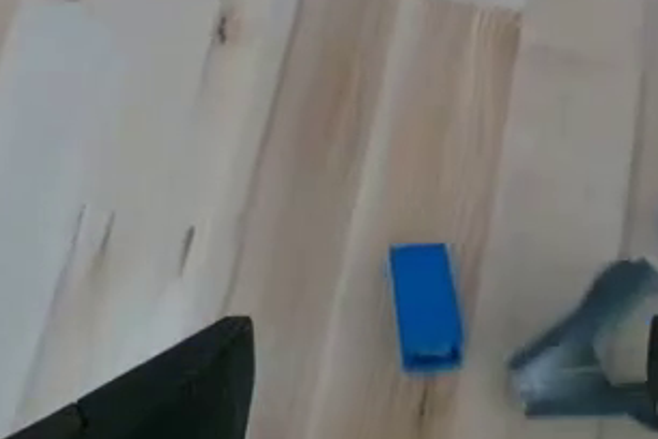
How wide is the blue stapler, so I know how far to open the claw (centimeters)? Digits only. 1.9
How far from the camera would you say the stapler remover is (centimeters)? Digits only. 20.4
